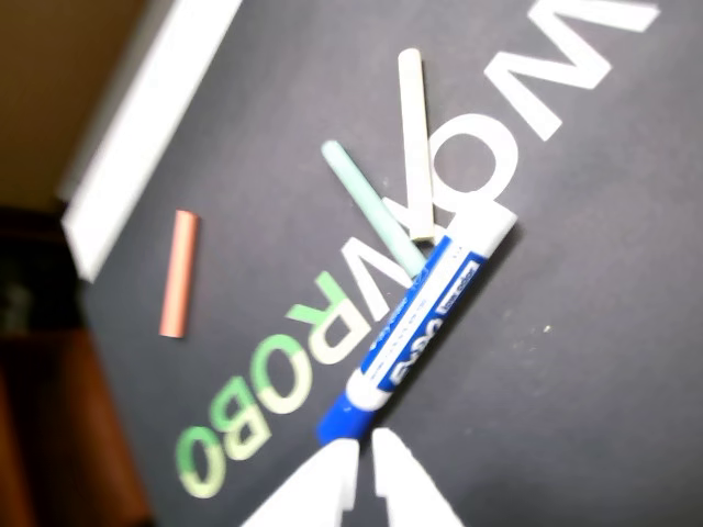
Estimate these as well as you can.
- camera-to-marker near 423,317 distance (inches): 5.5
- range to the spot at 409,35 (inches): 6.7
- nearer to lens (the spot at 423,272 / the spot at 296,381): spot at 423,272
